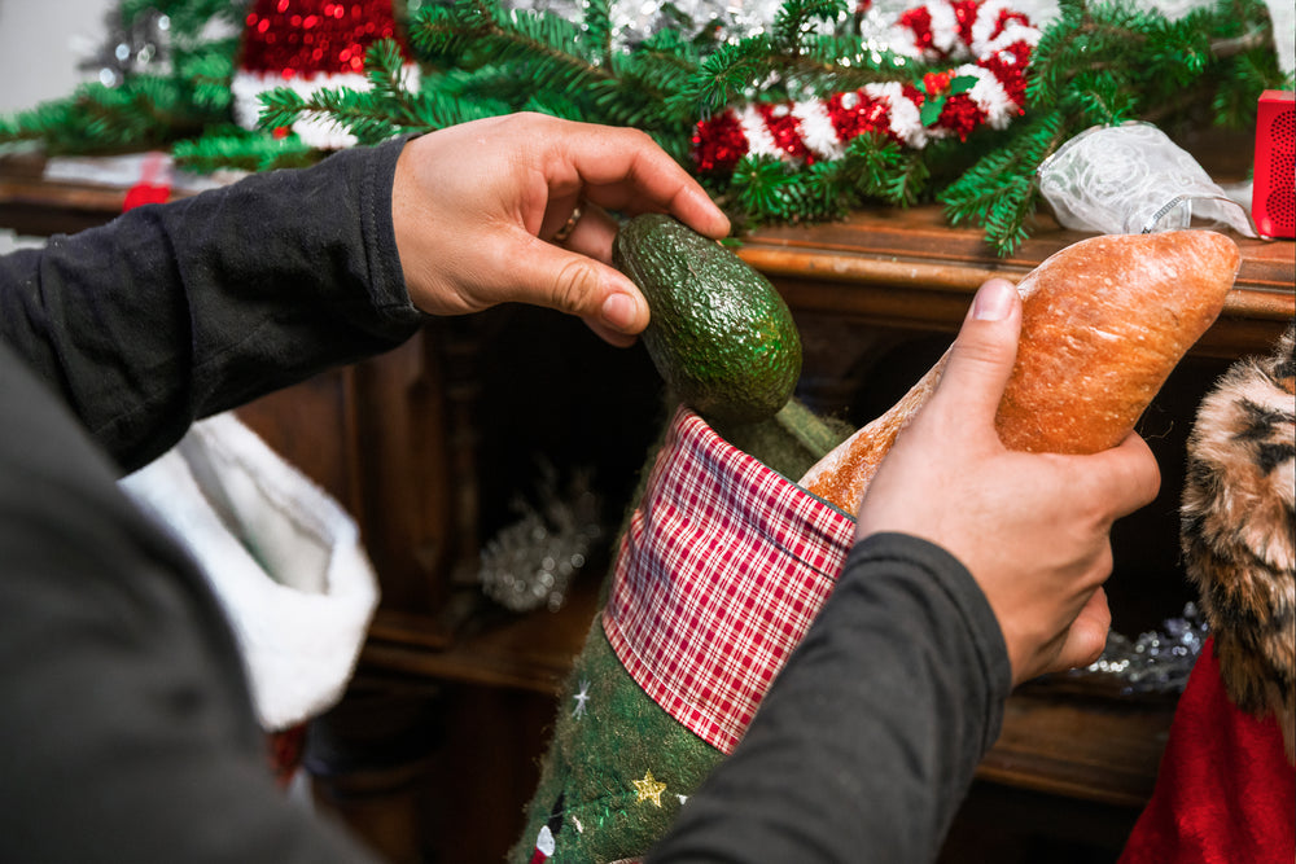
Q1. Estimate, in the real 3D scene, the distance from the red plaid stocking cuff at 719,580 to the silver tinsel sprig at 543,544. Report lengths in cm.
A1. 38.7 cm

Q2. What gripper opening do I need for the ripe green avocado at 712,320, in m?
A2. 0.063 m

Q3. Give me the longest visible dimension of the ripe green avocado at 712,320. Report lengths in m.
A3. 0.108 m

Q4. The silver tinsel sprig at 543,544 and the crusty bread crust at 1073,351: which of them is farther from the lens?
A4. the silver tinsel sprig

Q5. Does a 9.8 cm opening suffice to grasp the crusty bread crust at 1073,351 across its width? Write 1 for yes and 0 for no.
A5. 1

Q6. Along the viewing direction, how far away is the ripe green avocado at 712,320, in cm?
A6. 53.4 cm

